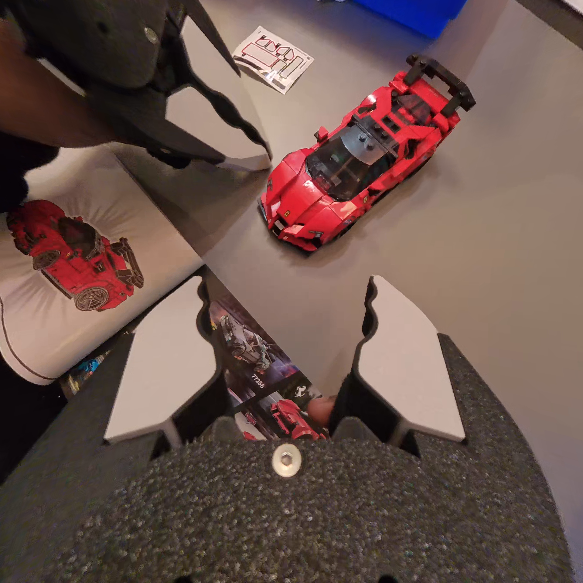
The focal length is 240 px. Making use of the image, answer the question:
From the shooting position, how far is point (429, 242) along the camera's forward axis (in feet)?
0.674

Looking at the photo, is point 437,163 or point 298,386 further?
point 437,163

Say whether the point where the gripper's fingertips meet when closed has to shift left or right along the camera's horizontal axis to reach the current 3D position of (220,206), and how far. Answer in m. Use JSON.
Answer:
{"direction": "left", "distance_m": 0.057}

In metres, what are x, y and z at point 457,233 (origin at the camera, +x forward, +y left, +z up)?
(0.208, -0.141, 0.049)

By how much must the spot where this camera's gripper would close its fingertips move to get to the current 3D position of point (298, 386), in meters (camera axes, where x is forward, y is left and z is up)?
(0.024, -0.006, -0.075)

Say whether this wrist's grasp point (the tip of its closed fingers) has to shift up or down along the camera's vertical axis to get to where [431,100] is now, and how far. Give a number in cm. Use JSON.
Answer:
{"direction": "up", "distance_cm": 14.2}

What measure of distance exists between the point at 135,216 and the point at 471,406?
0.216m

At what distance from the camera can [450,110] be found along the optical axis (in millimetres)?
187

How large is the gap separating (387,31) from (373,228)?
0.708ft

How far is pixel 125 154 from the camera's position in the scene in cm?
20.8

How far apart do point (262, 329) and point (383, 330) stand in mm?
99

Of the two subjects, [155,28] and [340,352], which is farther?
[340,352]

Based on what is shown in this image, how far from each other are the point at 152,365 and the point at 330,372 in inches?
5.28

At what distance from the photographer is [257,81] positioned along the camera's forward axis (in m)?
0.230

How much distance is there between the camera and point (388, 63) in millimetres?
240

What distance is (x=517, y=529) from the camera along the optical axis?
4.5cm

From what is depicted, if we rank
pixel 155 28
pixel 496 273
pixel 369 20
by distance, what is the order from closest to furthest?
pixel 155 28, pixel 496 273, pixel 369 20

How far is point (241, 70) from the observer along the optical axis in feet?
0.763

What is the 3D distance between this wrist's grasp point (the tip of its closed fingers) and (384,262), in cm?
9.7

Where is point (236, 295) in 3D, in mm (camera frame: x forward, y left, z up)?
(189, 43, -3)

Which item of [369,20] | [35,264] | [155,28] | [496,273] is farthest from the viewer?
[369,20]

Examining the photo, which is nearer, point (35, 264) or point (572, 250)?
point (35, 264)

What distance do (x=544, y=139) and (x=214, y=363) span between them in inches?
13.65

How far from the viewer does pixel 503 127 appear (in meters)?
0.231

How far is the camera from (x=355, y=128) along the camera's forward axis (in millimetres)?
179

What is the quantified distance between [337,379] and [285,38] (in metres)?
0.322

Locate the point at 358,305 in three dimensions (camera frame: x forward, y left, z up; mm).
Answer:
(192, -52, -11)
